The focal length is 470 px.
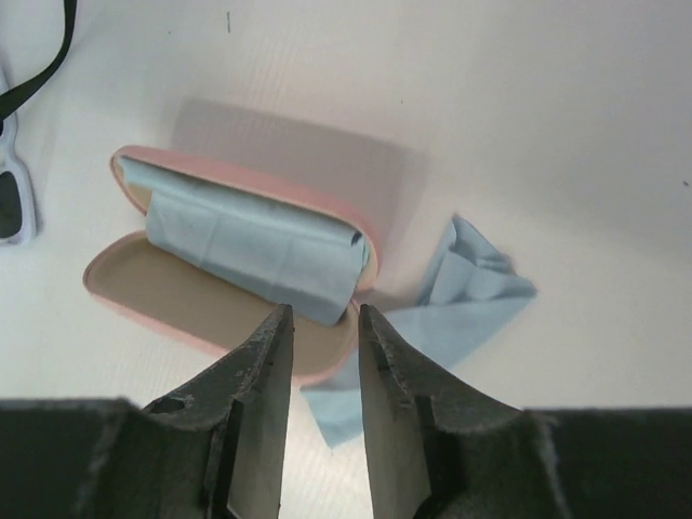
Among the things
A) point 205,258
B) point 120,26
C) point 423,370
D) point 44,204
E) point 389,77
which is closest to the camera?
point 423,370

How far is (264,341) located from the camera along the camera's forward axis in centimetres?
10.8

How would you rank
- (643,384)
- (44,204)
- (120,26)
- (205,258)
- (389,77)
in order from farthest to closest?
1. (44,204)
2. (120,26)
3. (205,258)
4. (389,77)
5. (643,384)

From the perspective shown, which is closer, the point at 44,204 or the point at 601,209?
the point at 601,209

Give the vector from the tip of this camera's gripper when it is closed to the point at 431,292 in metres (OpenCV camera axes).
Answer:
(0.049, -0.001, 0.082)

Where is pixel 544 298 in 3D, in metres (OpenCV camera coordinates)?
(0.095, 0.019, 0.226)

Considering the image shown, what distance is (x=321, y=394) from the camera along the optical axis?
0.239 meters

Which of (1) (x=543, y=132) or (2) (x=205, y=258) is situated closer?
(1) (x=543, y=132)

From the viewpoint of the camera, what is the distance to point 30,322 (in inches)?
12.87

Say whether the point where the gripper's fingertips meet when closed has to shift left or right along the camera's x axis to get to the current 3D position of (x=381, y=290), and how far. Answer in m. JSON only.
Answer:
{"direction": "right", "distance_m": 0.025}

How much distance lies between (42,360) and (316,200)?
254 mm

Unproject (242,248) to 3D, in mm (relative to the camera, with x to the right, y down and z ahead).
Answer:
(-59, -6, 262)

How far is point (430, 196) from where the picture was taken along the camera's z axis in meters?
0.242

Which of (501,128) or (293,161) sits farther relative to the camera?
(293,161)

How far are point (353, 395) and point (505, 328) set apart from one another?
8.2cm

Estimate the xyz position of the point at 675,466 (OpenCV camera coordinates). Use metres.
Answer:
(0.023, 0.014, 0.032)

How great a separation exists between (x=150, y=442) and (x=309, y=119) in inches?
9.62

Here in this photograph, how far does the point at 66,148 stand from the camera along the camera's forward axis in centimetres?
31.7

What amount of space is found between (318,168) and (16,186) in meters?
0.234

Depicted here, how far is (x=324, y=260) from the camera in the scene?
0.797ft

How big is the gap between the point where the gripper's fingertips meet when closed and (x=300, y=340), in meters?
0.090

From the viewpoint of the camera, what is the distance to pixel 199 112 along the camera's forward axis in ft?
0.935

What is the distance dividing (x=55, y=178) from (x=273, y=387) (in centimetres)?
31.1

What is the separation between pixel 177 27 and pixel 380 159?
16.1 cm

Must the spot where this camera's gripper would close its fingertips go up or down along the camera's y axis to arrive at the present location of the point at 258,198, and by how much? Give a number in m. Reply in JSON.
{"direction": "up", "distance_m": 0.047}

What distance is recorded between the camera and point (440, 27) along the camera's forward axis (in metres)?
0.242

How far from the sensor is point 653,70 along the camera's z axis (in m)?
0.213
